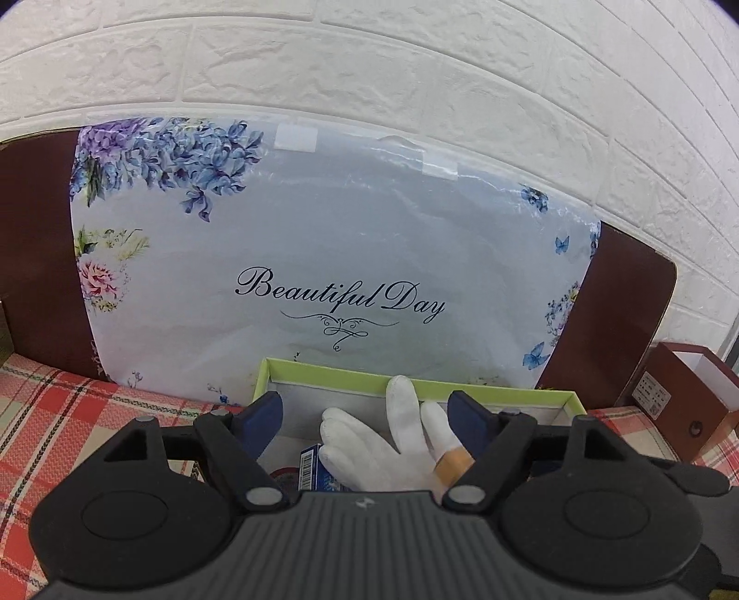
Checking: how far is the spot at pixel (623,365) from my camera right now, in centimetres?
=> I'd estimate 37.6 centimetres.
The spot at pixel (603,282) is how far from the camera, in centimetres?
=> Estimated at 30.4 centimetres.
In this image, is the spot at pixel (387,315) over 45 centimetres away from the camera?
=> no
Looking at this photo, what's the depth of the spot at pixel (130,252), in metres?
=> It's about 0.224 metres away.
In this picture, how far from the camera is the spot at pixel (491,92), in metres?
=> Close to 0.224 metres.
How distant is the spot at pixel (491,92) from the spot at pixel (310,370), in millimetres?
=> I get 263 millimetres.
